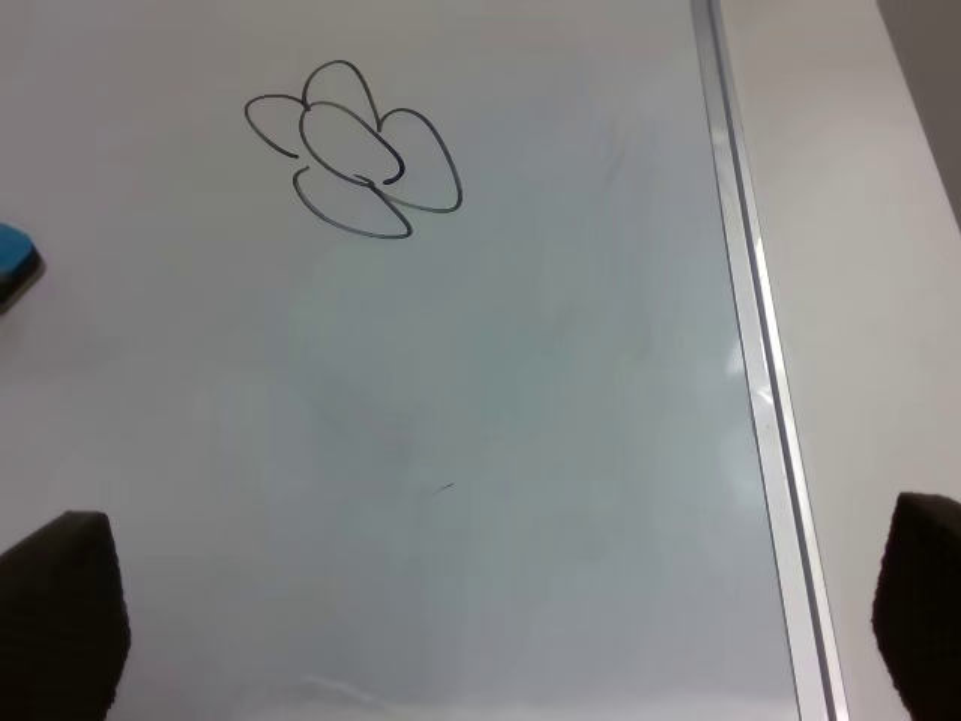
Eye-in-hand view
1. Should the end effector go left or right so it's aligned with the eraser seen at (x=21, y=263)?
Left, no doubt.
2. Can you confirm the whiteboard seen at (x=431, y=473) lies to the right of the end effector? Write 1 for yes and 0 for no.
0
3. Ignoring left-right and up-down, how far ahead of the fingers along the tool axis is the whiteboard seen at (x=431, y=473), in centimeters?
It's 26.7 centimeters.
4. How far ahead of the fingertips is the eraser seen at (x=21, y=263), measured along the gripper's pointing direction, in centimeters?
The eraser seen at (x=21, y=263) is 36.3 centimeters ahead.
